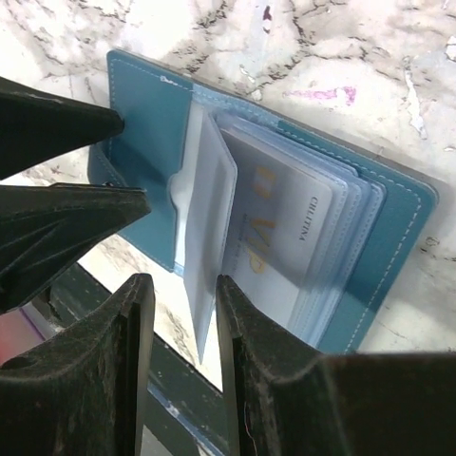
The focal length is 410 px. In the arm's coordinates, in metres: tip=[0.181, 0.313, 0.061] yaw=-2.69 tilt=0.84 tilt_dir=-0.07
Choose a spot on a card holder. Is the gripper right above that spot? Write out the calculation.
Card holder: pixel (155, 95)
Spot straight below the gripper: (242, 247)
Error right in the picture ≈ -0.057 m
Error up in the picture ≈ 0.053 m
Picture right, in the arm's axes = (cos(yaw), sin(yaw)) = (cos(-2.69), sin(-2.69)) = (-0.900, -0.436)
Picture up, in the arm's axes = (-sin(yaw), cos(yaw)) = (0.436, -0.900)
Move = error right × picture right + error up × picture up = -0.057 × (-0.900, -0.436) + 0.053 × (0.436, -0.900) = (0.074, -0.023) m
Target = tip + move = (0.181, 0.313) + (0.074, -0.023) = (0.255, 0.290) m
Distance to move = √(0.074² + (-0.023)²) = 0.077 m
Lined up (within 0.02 m)? 0.077 ≥ 0.02, so no
